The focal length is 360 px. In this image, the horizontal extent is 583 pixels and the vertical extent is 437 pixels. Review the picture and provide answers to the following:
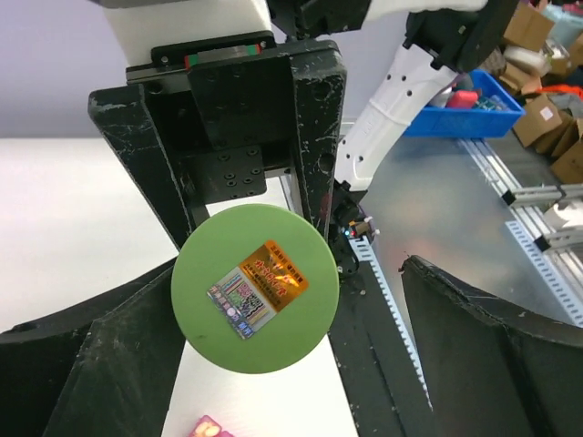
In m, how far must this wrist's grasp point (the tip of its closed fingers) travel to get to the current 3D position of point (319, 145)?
0.053

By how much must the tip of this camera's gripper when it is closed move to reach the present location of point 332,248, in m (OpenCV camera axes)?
(0.062, 0.032, 0.461)

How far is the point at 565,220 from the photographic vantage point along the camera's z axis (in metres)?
0.782

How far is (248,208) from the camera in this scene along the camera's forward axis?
108mm

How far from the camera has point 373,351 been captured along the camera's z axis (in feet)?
1.729

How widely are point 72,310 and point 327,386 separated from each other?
459mm

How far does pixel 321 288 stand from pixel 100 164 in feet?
2.110

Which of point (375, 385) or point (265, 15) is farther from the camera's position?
point (375, 385)

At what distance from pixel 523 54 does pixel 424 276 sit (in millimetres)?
3663

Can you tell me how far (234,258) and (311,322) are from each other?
29 mm

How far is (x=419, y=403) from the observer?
494mm

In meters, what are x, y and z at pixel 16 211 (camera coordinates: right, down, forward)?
(-0.429, -0.011, 0.540)

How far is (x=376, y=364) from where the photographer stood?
1.695ft

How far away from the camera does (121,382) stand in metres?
0.087

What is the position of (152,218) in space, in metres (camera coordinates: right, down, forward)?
(-0.237, 0.000, 0.585)

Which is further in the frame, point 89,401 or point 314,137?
point 314,137

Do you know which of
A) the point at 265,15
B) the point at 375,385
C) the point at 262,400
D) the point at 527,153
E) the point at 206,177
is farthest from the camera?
the point at 527,153

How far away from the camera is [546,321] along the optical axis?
0.267ft

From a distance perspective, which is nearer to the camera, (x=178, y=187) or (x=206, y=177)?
(x=178, y=187)

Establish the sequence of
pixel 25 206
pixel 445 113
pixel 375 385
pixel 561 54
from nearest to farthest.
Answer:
pixel 375 385 → pixel 25 206 → pixel 445 113 → pixel 561 54

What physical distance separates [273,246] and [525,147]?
2.961 meters

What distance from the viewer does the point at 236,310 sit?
0.340ft

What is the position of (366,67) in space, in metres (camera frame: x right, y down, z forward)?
(0.157, -0.337, 0.789)

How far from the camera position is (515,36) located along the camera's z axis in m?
2.977

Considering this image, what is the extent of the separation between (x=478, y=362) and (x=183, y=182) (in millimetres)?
136

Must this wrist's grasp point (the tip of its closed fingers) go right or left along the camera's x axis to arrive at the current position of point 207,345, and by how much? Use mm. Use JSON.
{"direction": "left", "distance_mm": 27}

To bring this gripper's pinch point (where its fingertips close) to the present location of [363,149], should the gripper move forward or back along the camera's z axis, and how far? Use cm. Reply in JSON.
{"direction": "forward", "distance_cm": 32.8}
